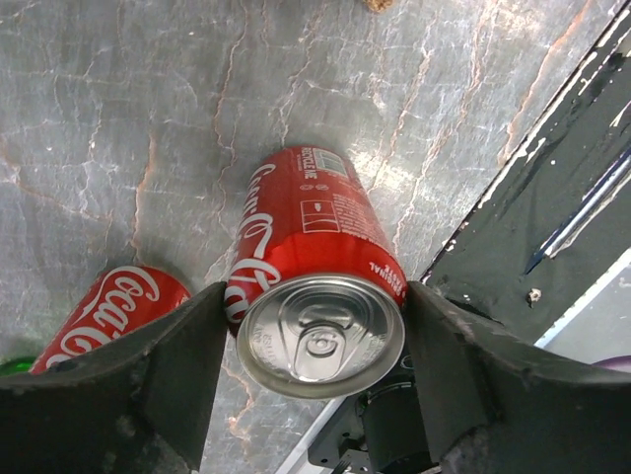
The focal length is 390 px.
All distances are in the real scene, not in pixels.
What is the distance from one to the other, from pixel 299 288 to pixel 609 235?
238 mm

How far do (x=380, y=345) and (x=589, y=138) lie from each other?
185 millimetres

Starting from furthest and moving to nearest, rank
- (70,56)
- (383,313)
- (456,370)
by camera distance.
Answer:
1. (70,56)
2. (383,313)
3. (456,370)

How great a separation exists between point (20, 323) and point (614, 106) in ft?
1.253

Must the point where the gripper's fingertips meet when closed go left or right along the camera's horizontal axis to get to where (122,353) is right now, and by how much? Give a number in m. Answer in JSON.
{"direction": "left", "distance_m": 0.040}

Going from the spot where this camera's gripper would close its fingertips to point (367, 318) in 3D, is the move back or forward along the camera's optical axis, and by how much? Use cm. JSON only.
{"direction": "back", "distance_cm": 2.7}

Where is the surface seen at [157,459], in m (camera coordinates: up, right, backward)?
(-0.044, -0.033, -0.075)

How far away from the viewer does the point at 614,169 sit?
22.6cm

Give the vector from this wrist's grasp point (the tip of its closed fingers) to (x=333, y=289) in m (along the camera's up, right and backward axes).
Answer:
(0.003, 0.006, 0.035)

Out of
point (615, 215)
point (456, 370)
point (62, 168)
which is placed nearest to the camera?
point (456, 370)

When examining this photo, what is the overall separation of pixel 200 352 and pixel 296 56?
5.76 inches

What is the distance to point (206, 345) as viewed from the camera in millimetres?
100

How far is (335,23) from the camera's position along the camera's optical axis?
0.179 metres

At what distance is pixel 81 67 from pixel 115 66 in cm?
1.6

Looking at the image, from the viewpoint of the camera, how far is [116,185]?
208 millimetres

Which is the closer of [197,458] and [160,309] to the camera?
[197,458]

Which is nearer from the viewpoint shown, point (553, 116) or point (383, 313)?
point (383, 313)

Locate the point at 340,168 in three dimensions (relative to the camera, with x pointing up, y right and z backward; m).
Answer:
(0.032, 0.009, -0.180)

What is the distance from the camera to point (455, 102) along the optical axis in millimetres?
202

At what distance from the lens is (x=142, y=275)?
22.0cm

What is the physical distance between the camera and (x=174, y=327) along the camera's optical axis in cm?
9.7

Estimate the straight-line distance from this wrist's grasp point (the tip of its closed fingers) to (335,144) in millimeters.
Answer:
91

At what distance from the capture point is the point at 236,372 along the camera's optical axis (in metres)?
0.287

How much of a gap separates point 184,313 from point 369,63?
148 mm

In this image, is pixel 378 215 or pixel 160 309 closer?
pixel 160 309

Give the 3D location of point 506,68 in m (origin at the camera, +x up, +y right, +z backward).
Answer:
(0.086, 0.095, -0.195)

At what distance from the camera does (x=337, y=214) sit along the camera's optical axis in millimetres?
133
